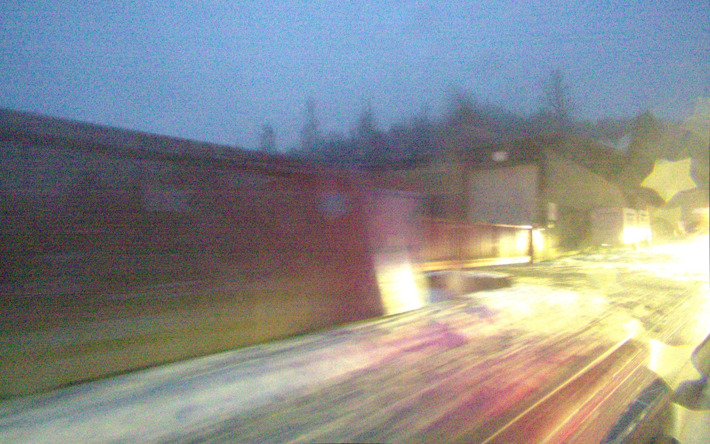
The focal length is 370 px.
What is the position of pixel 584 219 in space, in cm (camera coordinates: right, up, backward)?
(1331, -8, -2084)

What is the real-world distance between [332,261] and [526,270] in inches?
416

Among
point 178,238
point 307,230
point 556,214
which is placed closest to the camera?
point 178,238

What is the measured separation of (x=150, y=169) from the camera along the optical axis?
10.8 feet

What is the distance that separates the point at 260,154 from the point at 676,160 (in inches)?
2446

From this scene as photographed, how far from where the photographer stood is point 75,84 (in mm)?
2903

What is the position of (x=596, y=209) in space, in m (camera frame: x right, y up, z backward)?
(14.06, 0.45, -21.00)

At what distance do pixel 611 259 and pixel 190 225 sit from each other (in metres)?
18.1

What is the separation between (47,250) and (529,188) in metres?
18.9

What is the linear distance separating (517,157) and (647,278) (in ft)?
34.7

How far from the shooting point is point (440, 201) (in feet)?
69.4

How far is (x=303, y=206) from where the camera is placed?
4.25 meters

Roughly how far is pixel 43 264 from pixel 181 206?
1076 mm

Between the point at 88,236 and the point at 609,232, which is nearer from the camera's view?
the point at 88,236

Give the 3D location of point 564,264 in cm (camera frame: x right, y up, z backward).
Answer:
(841, -178, -1440)

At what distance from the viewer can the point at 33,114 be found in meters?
2.75

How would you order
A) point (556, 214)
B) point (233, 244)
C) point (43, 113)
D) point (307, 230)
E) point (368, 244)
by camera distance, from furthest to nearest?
1. point (556, 214)
2. point (368, 244)
3. point (307, 230)
4. point (233, 244)
5. point (43, 113)

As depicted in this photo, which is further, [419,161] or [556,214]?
[419,161]

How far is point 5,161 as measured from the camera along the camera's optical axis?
2655mm

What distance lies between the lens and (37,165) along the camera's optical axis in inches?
109

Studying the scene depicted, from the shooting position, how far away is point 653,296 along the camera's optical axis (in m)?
7.34

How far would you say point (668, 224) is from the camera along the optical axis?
115 feet

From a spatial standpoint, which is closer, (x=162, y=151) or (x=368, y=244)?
(x=162, y=151)
